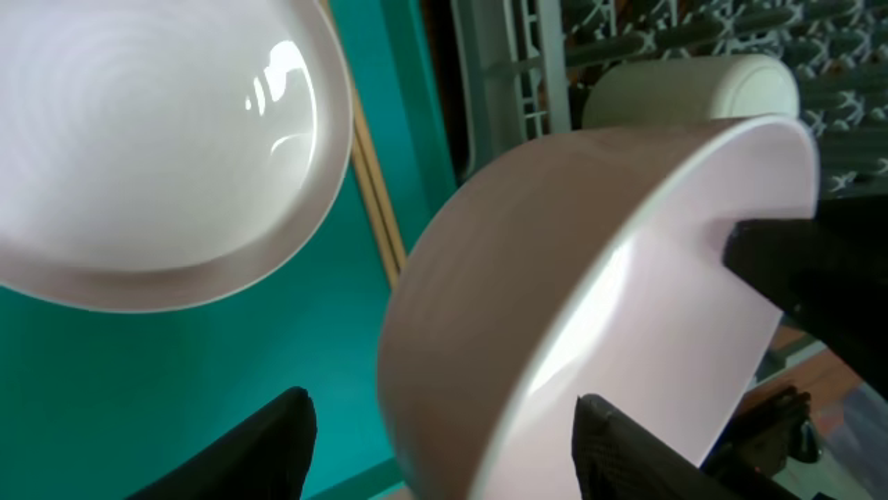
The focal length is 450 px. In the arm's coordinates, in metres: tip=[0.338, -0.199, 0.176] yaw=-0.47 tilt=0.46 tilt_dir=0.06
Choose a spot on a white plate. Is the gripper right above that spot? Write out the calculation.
White plate: pixel (176, 99)
Where the gripper would land: (319, 242)
Offset right in the picture ≈ -0.064 m
Offset up in the picture ≈ 0.074 m
Picture right, in the arm's axes = (cos(yaw), sin(yaw)) = (cos(-0.47), sin(-0.47)) = (0.892, -0.453)
Picture up, in the arm's axes = (-sin(yaw), cos(yaw)) = (0.453, 0.892)
Move = offset right · picture right + offset up · picture up = -0.064 · (0.892, -0.453) + 0.074 · (0.453, 0.892) = (-0.024, 0.095) m
Target = tip + move = (0.338, -0.199) + (-0.024, 0.095) = (0.314, -0.104) m
Distance to move = √((-0.024)² + 0.095²) = 0.098 m
Lined up (within 0.02 m)? 0.098 ≥ 0.02, so no
